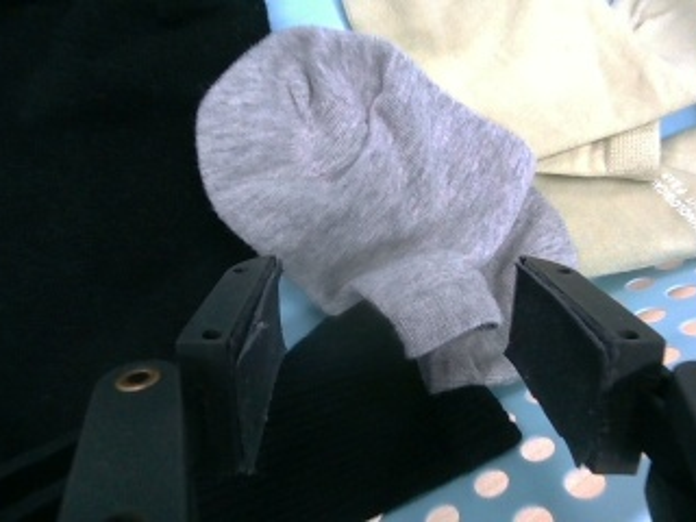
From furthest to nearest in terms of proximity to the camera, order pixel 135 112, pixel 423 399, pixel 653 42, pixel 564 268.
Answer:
pixel 653 42, pixel 423 399, pixel 135 112, pixel 564 268

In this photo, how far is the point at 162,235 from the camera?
12.9 centimetres

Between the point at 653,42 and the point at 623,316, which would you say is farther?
the point at 653,42

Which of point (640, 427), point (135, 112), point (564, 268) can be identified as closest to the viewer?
point (640, 427)

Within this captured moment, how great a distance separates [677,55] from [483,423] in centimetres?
14.4

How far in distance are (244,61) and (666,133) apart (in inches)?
6.38

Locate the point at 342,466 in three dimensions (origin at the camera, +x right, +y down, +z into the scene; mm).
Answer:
(-1, 58, 132)

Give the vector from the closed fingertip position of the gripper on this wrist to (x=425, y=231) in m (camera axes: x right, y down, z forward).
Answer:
(0.013, -0.017, 0.032)

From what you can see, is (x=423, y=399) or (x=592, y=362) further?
(x=423, y=399)

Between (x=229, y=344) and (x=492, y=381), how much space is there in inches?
3.64

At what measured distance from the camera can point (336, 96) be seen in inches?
5.31

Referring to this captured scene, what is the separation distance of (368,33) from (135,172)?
8.3 cm

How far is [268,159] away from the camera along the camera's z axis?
0.128 m

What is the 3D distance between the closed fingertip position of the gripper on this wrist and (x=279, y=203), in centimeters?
3.8

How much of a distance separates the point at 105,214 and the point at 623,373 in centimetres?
12.1

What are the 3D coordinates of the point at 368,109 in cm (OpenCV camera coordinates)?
(0.6, -4.5, 14.1)

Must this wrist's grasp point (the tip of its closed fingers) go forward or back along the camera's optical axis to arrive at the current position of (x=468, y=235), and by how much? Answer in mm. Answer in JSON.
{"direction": "forward", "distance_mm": 31}

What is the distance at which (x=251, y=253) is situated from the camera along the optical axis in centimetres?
14.1

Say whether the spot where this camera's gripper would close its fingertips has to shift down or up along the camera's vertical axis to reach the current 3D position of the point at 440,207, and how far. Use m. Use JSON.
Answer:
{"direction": "up", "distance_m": 0.024}

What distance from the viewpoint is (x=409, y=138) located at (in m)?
0.142

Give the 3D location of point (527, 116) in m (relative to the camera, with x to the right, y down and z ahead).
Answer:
(0.060, -0.049, 0.158)

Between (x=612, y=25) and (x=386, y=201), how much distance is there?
10.3 centimetres

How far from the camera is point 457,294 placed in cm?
12.7

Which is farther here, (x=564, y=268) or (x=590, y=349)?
(x=564, y=268)

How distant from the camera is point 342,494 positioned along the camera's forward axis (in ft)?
0.418

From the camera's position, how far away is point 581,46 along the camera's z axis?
0.519ft

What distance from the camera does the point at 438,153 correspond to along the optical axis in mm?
148
